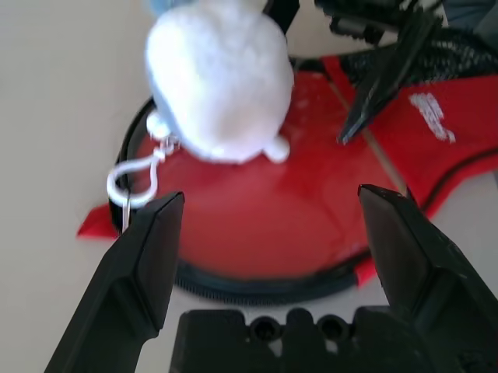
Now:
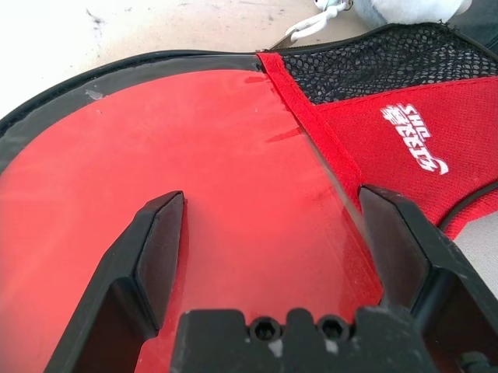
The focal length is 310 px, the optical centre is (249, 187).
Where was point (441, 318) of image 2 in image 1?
on the gripper
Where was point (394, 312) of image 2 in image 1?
on the gripper
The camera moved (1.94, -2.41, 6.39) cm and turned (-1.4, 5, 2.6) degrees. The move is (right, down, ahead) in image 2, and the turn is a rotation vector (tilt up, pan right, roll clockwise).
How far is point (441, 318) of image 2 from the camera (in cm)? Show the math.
In image 1: it moves with the camera, so can't triangulate
Depth ≈ 7.8 cm
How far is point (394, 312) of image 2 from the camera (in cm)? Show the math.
In image 1: it moves with the camera, so can't triangulate
Depth ≈ 6.2 cm
